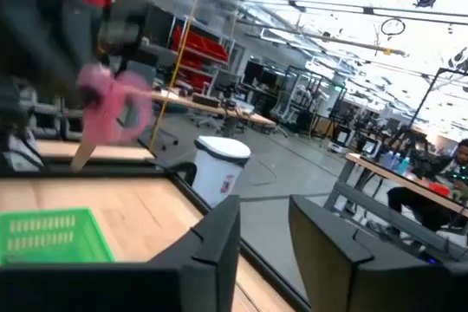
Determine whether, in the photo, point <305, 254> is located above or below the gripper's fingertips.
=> below
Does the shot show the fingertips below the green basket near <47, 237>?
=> no
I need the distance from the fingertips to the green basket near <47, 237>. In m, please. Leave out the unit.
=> 0.41
